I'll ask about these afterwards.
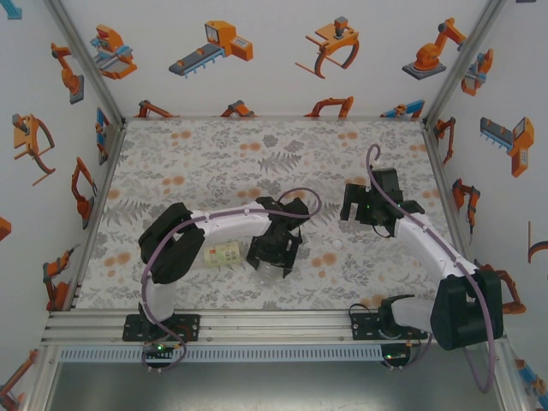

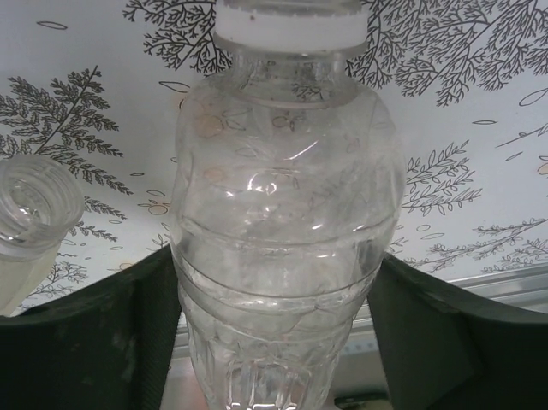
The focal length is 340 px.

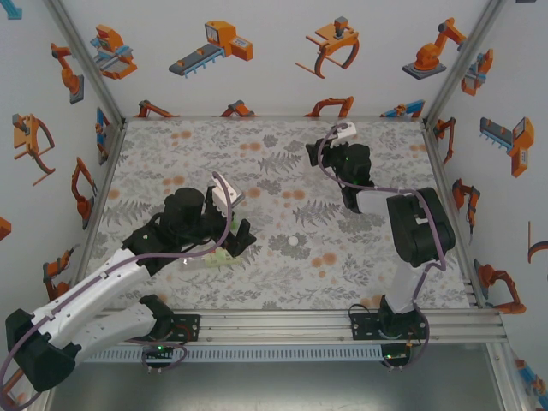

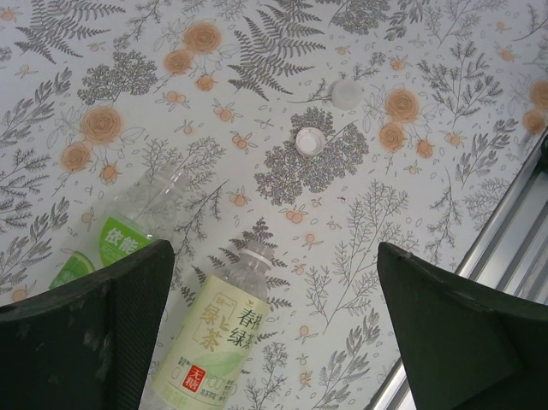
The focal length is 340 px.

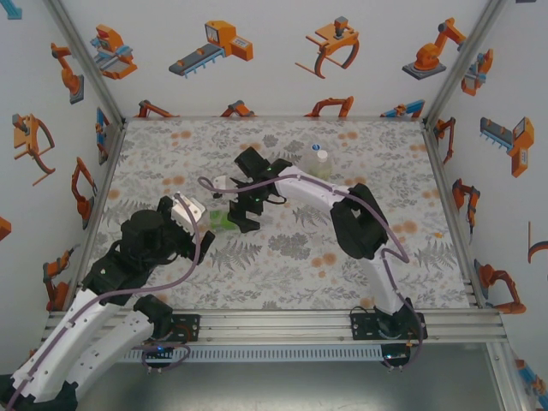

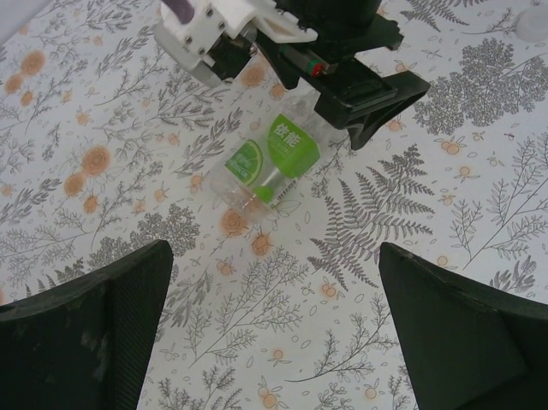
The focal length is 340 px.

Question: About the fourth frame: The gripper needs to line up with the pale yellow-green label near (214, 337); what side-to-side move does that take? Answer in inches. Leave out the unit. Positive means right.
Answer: -1.8

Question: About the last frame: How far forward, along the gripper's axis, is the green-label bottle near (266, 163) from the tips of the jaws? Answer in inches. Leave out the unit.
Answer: 5.7

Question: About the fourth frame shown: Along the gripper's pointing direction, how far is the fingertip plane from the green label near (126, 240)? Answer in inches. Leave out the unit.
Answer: 2.7

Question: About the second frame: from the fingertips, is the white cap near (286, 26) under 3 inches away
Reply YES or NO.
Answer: NO.

